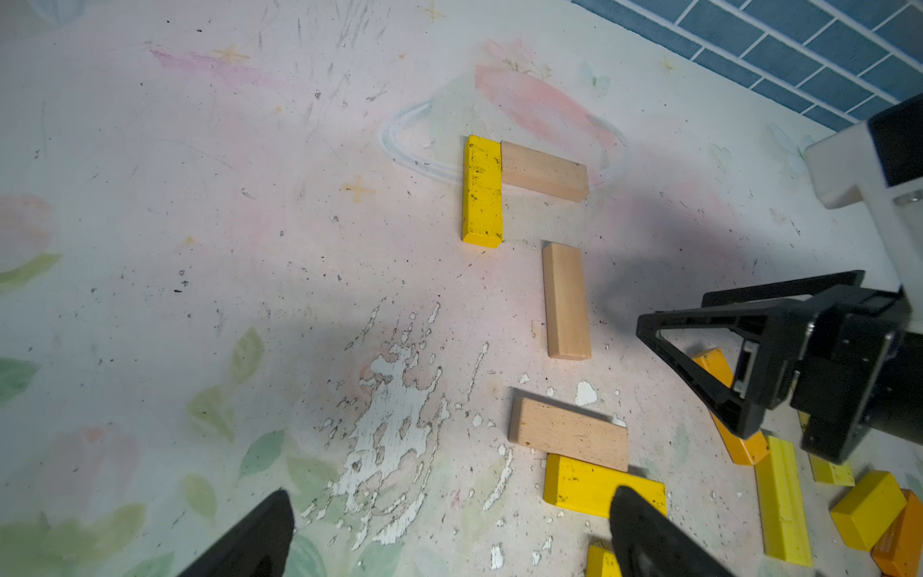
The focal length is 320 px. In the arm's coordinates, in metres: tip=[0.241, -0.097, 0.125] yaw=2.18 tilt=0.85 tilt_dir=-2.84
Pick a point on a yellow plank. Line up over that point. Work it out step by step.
Yellow plank: at (786, 544)
Spot straight below the gripper: (390, 458)
Gap right in the picture ≈ 0.314 m
Gap up in the picture ≈ -0.065 m
Picture right, in the arm's axes = (cos(yaw), sin(yaw)) = (cos(2.18), sin(2.18)) = (-0.572, 0.820)
Picture up, in the arm's axes = (-sin(yaw), cos(yaw)) = (-0.820, -0.572)
Move = gap right × picture right + gap up × picture up = 0.314 × (-0.572, 0.820) + (-0.065) × (-0.820, -0.572) = (-0.126, 0.295) m
New position = tip + move = (0.241, -0.097) + (-0.126, 0.295) = (0.115, 0.198) m
Distance to move = √((-0.126)² + 0.295²) = 0.321 m
Lined up before moving (within 0.02 m)? 0.321 ≥ 0.02, so no
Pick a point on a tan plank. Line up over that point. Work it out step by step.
Tan plank: at (536, 171)
Spot straight below the gripper: (390, 458)
Gap right in the picture ≈ 0.114 m
Gap up in the picture ≈ 0.217 m
Picture right, in the arm's axes = (cos(yaw), sin(yaw)) = (cos(2.18), sin(2.18)) = (-0.572, 0.820)
Picture up, in the arm's axes = (-sin(yaw), cos(yaw)) = (-0.820, -0.572)
Move = gap right × picture right + gap up × picture up = 0.114 × (-0.572, 0.820) + 0.217 × (-0.820, -0.572) = (-0.243, -0.031) m
New position = tip + move = (0.241, -0.097) + (-0.243, -0.031) = (-0.002, -0.128) m
Distance to move = √((-0.243)² + (-0.031)²) = 0.245 m
Lined up before moving (within 0.02 m)? 0.245 ≥ 0.02, so no
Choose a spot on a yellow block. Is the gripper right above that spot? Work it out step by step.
Yellow block: at (482, 205)
Spot straight below the gripper: (390, 458)
Gap right in the picture ≈ 0.061 m
Gap up in the picture ≈ 0.172 m
Picture right, in the arm's axes = (cos(yaw), sin(yaw)) = (cos(2.18), sin(2.18)) = (-0.572, 0.820)
Picture up, in the arm's axes = (-sin(yaw), cos(yaw)) = (-0.820, -0.572)
Move = gap right × picture right + gap up × picture up = 0.061 × (-0.572, 0.820) + 0.172 × (-0.820, -0.572) = (-0.176, -0.048) m
New position = tip + move = (0.241, -0.097) + (-0.176, -0.048) = (0.065, -0.145) m
Distance to move = √((-0.176)² + (-0.048)²) = 0.182 m
Lined up (within 0.02 m)? 0.182 ≥ 0.02, so no
